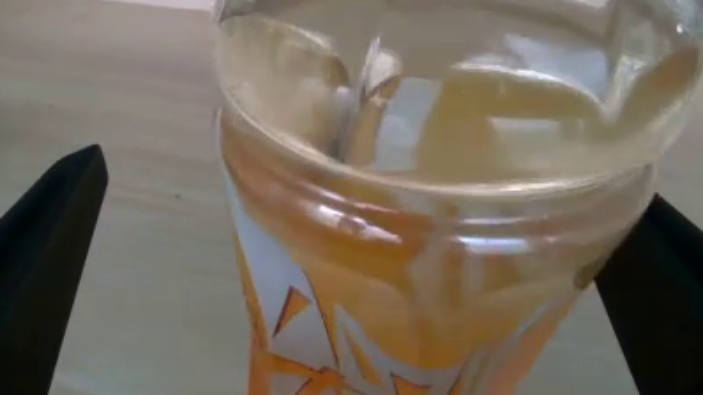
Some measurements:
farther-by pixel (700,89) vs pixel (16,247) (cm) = 35.1
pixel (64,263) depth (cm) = 9.2
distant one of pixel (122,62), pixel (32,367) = pixel (122,62)
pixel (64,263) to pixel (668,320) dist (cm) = 9.6
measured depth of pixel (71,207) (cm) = 9.4
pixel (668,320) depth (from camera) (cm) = 9.4
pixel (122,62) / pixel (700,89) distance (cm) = 42.2
